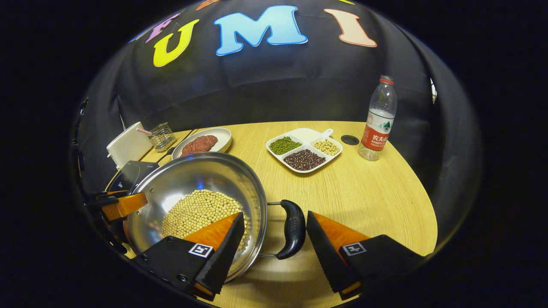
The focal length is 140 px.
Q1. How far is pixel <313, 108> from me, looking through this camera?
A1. 19.3 inches

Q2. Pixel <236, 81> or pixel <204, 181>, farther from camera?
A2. pixel <236, 81>

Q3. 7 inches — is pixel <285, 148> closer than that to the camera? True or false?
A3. false

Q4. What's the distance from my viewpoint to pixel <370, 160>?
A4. 10.9 inches

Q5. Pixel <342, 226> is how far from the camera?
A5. 3.9 inches

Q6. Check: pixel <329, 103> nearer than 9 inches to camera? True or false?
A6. false

